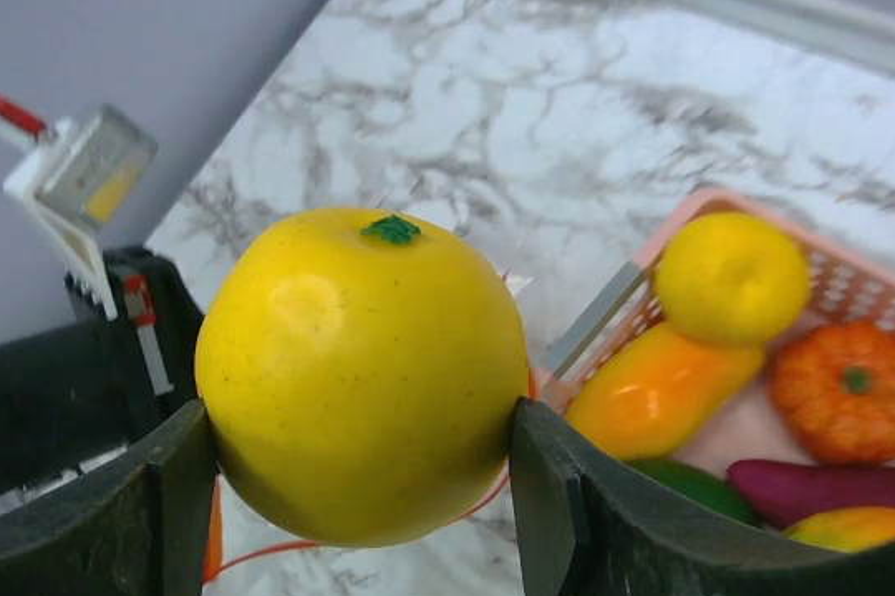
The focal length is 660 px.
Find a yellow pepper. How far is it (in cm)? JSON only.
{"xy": [665, 384], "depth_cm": 37.3}
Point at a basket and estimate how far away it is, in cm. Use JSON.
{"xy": [852, 287], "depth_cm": 35.0}
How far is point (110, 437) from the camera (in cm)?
25.7
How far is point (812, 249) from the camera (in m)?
0.35
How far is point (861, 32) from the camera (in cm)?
44.3
